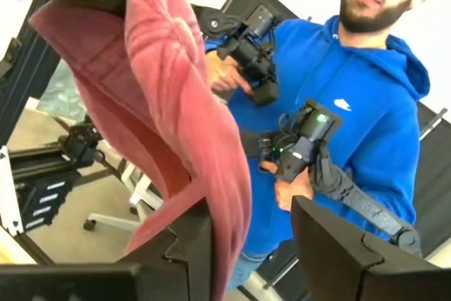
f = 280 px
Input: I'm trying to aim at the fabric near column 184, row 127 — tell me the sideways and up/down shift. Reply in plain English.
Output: 29 mm left and 31 mm up to line up with the fabric near column 184, row 127.
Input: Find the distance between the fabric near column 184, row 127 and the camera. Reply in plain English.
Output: I'd estimate 103 mm.
